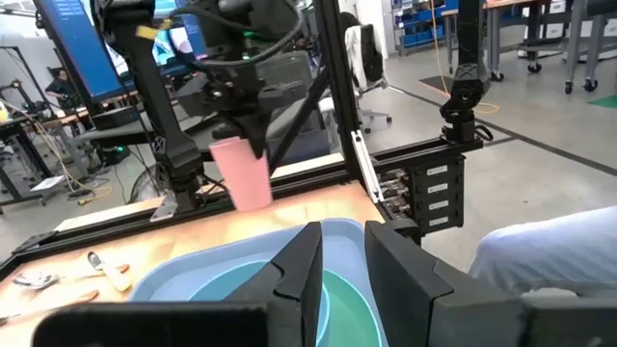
If the hand keeps moving straight where it points, how far until the fingertips are level with the pink cup at <243, 169>? Round it. Answer: ~13 inches
In which lateral direction, left or right, does the pink cup at <243, 169> sit relative to the gripper? Answer: left
